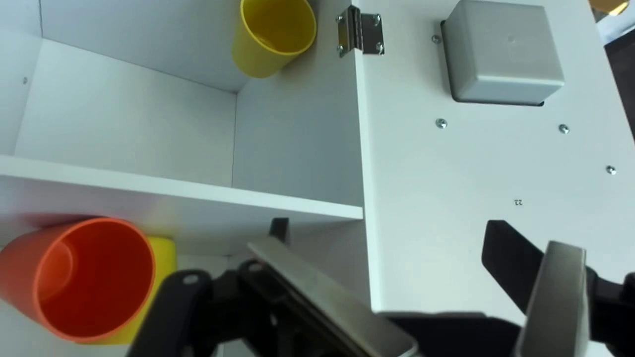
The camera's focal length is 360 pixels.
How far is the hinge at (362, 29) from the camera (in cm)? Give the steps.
Real size ≈ 3.9 cm
Edges: (338, 32), (381, 28)
Size in pixels = sqrt((381 - 338)^2 + (32 - 28)^2) = 43 px
Distance = focal length * real size / size in pixels = 360 * 3.9 / 43 = 32.7 cm
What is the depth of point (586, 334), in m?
0.08
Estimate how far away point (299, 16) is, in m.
0.37
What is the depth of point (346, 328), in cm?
7.9
